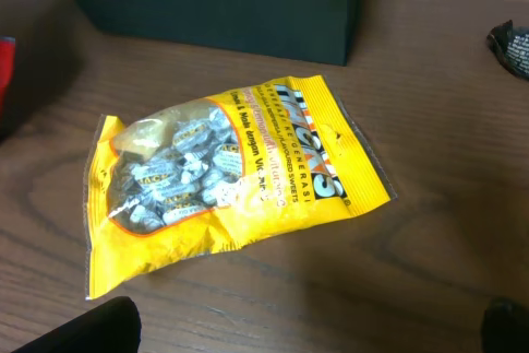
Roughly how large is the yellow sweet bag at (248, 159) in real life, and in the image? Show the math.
Real size ≈ 16.4 cm
Edge pixels: (86, 211), (355, 126)
Apparent size = √((355 − 86)² + (211 − 126)²) = 282 px
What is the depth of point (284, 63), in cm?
25.9
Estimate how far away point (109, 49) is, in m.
0.275
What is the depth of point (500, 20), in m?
0.264
